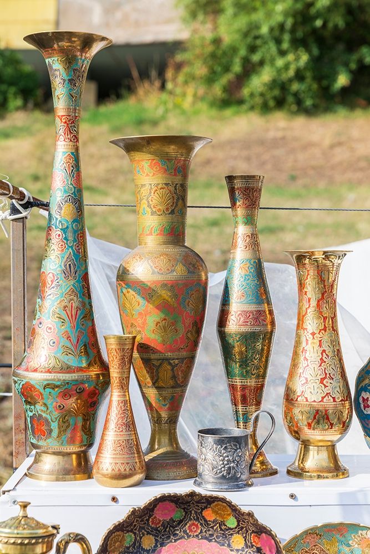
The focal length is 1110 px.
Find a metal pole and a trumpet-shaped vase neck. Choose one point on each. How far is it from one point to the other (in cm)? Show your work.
Metal pole: pixel (19, 333), depth ≈ 176.0 cm
Trumpet-shaped vase neck: pixel (161, 185), depth ≈ 159.1 cm
Gap across the image ≈ 31.8 cm
Depth gap = 176.0 − 159.1 = 16.9 cm
Distance = √(gap across the image² + depth gap²) = √(31.8² + 16.9²) = 36.0 cm
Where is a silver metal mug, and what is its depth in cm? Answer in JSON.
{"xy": [227, 456], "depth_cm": 150.5}
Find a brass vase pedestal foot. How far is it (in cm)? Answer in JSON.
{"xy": [61, 466], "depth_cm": 155.2}
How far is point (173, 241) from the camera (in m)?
1.598
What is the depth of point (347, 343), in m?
2.039
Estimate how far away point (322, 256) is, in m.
1.561
